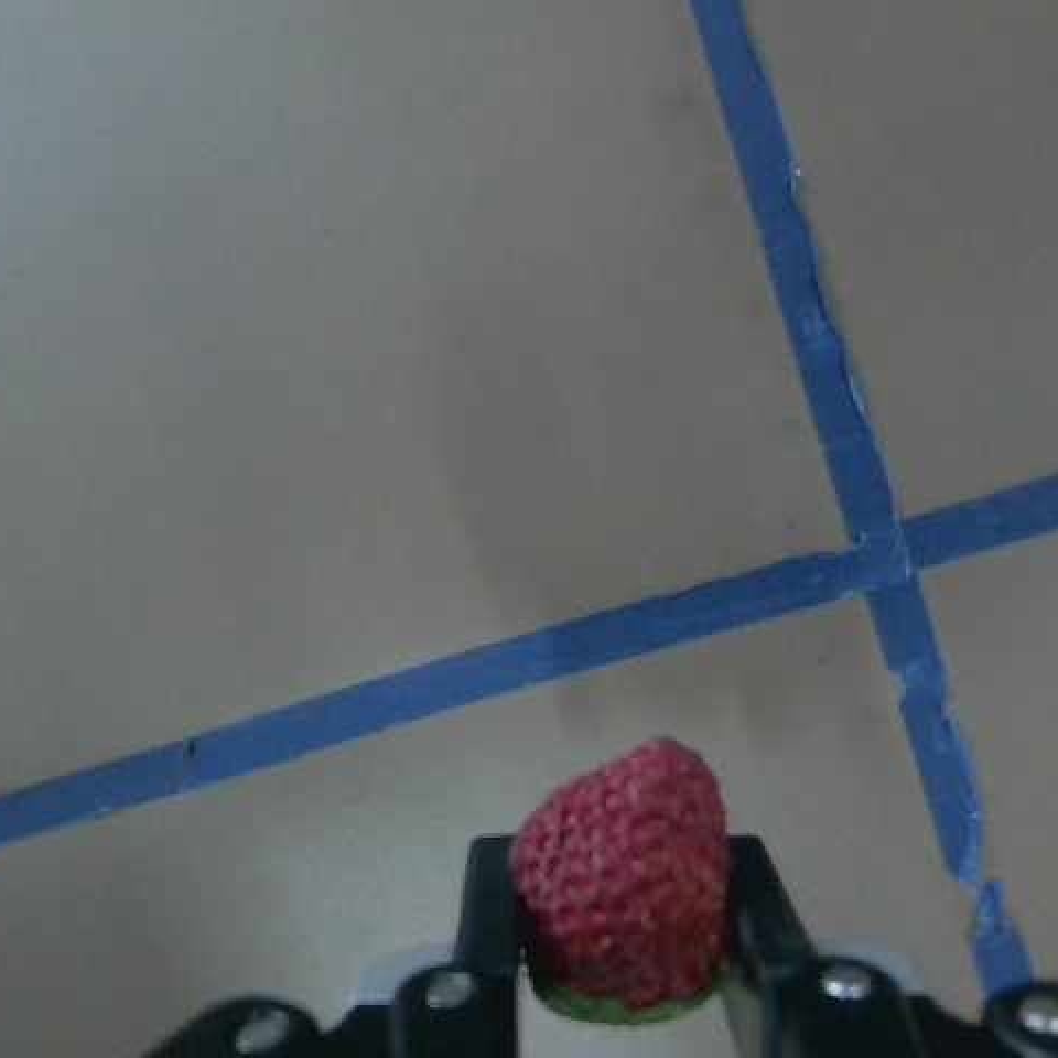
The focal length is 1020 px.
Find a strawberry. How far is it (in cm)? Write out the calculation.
Position in the image: (620, 865)
Edges: (525, 904), (728, 865)
Size in the image = √((728 − 525)² + (904 − 865)²) = 207 px
Real size ≈ 2.9 cm
Distance = focal length × real size ÷ size in the image = 1020 × 2.9 ÷ 207 = 14.3 cm
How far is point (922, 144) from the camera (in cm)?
18.5
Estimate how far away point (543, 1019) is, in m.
0.196
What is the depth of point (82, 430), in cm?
20.0
